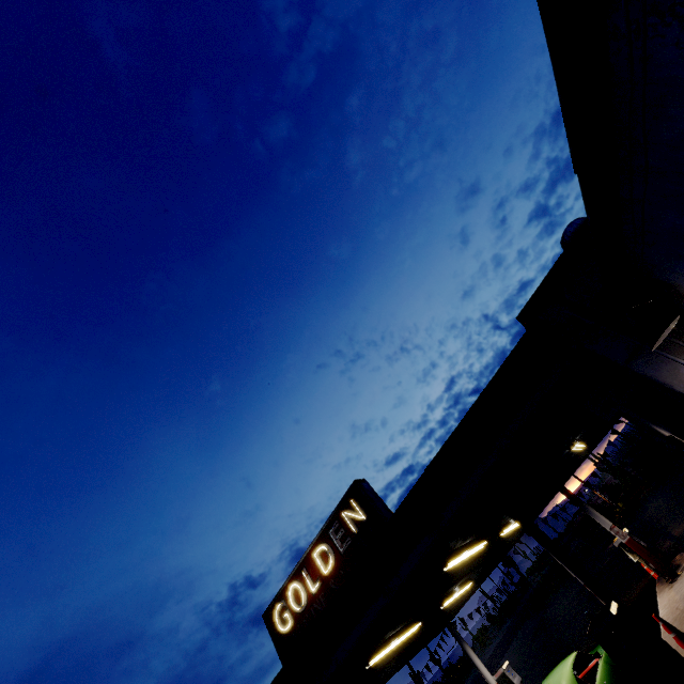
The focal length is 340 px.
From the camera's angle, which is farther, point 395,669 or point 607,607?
point 395,669

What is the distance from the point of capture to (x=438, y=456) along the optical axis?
589 centimetres

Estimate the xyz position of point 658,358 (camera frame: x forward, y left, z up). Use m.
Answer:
(4.44, -4.11, -0.21)

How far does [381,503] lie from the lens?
29.4 feet

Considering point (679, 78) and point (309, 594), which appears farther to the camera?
point (309, 594)

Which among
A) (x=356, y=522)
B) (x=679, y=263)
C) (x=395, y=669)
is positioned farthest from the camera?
(x=395, y=669)

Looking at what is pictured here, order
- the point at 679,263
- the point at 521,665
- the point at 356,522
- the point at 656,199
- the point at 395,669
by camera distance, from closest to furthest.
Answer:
the point at 656,199, the point at 679,263, the point at 356,522, the point at 395,669, the point at 521,665

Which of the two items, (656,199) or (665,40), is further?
(656,199)

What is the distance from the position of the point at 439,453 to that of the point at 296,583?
702 cm

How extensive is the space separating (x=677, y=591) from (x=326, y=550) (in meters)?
10.2

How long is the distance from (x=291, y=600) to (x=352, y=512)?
3.34 meters

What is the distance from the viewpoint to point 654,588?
12.6 metres

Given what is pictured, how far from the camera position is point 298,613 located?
953 centimetres

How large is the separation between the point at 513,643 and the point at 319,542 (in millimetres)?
34448

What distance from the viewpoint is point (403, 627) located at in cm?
1051

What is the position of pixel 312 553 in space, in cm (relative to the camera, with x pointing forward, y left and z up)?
(970, 83, -599)

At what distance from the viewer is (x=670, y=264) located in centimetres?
349

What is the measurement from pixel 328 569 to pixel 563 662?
5.62m

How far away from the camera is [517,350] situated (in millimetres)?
5477

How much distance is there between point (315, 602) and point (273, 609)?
1834 millimetres

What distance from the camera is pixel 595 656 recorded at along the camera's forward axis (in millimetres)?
7695

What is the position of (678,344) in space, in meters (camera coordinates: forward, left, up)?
(4.35, -4.28, -0.03)

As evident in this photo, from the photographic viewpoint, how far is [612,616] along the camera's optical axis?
19.6 ft
